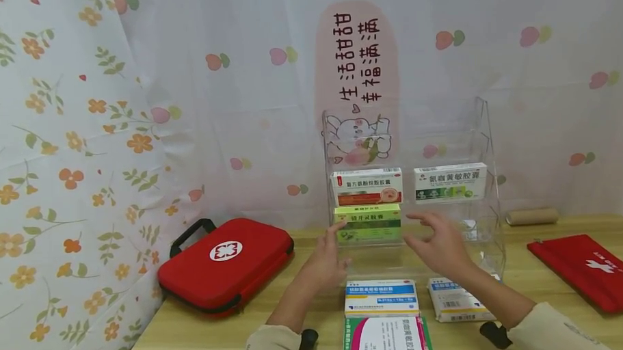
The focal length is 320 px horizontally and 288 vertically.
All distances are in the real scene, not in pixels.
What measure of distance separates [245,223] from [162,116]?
1.038 ft

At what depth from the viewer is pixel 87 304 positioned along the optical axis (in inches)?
20.10

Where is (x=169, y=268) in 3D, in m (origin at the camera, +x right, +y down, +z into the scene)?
(-0.282, 0.207, 0.656)

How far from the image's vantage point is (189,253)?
69.9cm

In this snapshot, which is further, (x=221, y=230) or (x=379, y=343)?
(x=221, y=230)

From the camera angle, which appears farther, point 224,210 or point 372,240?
point 224,210

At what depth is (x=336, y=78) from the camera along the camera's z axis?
62.1cm

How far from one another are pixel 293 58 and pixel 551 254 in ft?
2.13

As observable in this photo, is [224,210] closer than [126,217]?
No

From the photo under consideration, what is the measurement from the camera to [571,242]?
616mm

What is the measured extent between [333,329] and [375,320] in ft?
0.23

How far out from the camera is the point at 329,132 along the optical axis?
681 millimetres

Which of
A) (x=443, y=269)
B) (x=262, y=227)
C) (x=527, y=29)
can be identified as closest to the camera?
(x=443, y=269)

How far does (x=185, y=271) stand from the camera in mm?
637

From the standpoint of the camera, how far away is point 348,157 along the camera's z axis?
27.65 inches

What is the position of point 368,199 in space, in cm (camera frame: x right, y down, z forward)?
(11.3, 5.4, 62.0)

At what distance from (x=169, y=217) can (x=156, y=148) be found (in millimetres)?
171

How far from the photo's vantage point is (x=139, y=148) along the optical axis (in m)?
0.61

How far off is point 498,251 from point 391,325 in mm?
248

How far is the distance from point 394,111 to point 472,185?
21.9cm

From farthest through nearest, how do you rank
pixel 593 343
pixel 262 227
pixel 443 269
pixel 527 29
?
pixel 262 227
pixel 527 29
pixel 443 269
pixel 593 343

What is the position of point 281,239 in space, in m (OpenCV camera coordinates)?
(-0.063, 0.154, 0.689)

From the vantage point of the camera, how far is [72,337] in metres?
0.48
